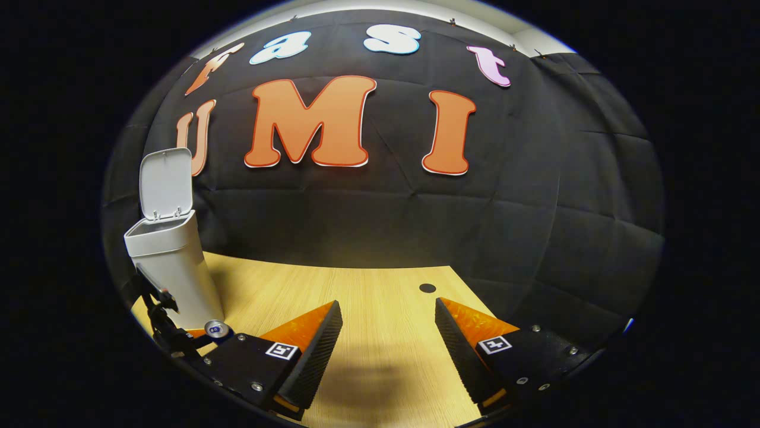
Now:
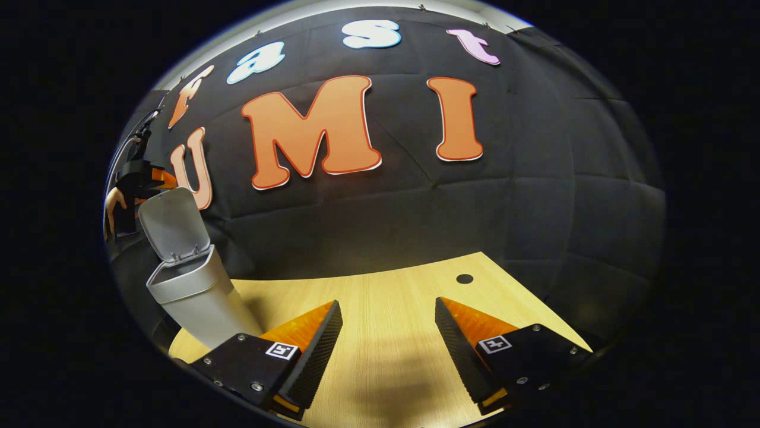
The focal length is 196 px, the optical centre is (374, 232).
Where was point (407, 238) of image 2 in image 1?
[376, 238]
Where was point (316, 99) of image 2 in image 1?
[322, 93]
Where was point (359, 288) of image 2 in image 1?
[324, 280]
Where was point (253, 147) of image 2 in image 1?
[253, 126]
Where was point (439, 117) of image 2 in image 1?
[432, 129]
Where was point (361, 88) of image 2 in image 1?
[365, 89]
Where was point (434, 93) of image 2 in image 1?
[434, 105]
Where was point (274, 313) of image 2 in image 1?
[236, 290]
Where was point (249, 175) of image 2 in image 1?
[243, 152]
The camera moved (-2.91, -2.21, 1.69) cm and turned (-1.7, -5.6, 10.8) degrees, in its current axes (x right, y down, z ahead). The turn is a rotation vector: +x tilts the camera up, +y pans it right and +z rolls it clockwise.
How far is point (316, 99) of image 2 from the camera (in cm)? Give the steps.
In image 1: (322, 93)
Lens distortion: too large to triangulate
Estimated depth: about 35.8 cm
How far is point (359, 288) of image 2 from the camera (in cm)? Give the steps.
In image 1: (324, 280)
Lens distortion: too large to triangulate
Estimated depth: about 56.3 cm
